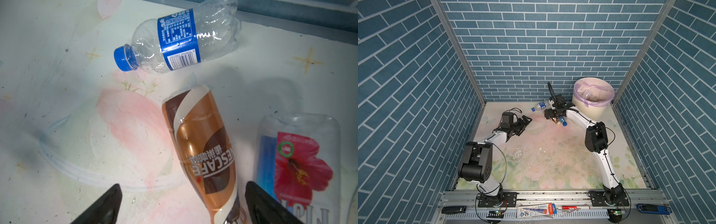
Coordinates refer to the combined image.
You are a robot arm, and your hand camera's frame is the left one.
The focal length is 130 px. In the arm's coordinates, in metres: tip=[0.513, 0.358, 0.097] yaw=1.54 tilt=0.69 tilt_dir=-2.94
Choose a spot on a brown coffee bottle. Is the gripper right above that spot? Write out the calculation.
Brown coffee bottle: at (201, 148)
Where the gripper would land: (186, 179)
Offset right in the picture ~ 0.016 m
Offset up in the picture ~ 0.029 m
Picture right, in the arm's axes = (cos(yaw), sin(yaw)) = (cos(1.54), sin(1.54)) = (0.031, 1.000)
Picture up, in the arm's axes = (-sin(yaw), cos(yaw)) = (-1.000, 0.031)
Move = offset right * picture right + offset up * picture up = 0.016 * (0.031, 1.000) + 0.029 * (-1.000, 0.031) = (-0.029, 0.017) m
Target = tip + move = (0.513, 0.358) + (-0.029, 0.017) = (0.484, 0.375) m
Length of the move = sqrt((-0.029)**2 + 0.017**2) = 0.034 m
Lined up (within 0.02 m)? 0.034 >= 0.02, so no
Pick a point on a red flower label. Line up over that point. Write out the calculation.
Red flower label: at (299, 158)
Where the gripper would land: (186, 179)
Offset right in the picture ~ 0.095 m
Offset up in the picture ~ 0.020 m
Picture right, in the arm's axes = (cos(yaw), sin(yaw)) = (cos(1.54), sin(1.54)) = (0.031, 1.000)
Picture up, in the arm's axes = (-sin(yaw), cos(yaw)) = (-1.000, 0.031)
Move = offset right * picture right + offset up * picture up = 0.095 * (0.031, 1.000) + 0.020 * (-1.000, 0.031) = (-0.017, 0.096) m
Target = tip + move = (0.513, 0.358) + (-0.017, 0.096) = (0.496, 0.454) m
Length of the move = sqrt((-0.017)**2 + 0.096**2) = 0.097 m
Lined up before the move (within 0.02 m)? 0.097 >= 0.02, so no
